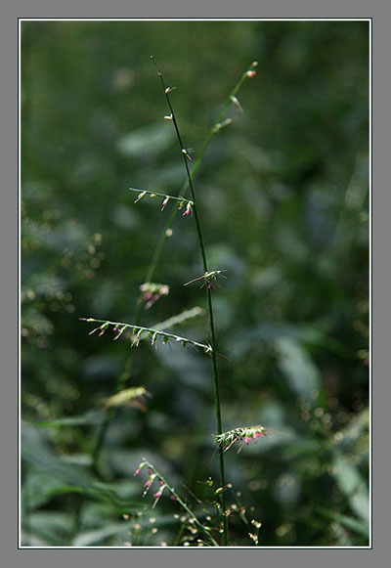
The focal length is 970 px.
i need the depth for the out-of-focus leaf at (74, 420)
(in cm) Digits only. 50.2
i need the depth for the pale green stem segment at (210, 308)
(in cm) Digits only. 41.4
i need the depth for the green leaf at (352, 486)
(in cm) Digits only. 58.9
i need the depth for point (250, 289)
(in cm) Digits only. 73.9
i need the depth for point (124, 251)
(in cm) Digits only. 73.6
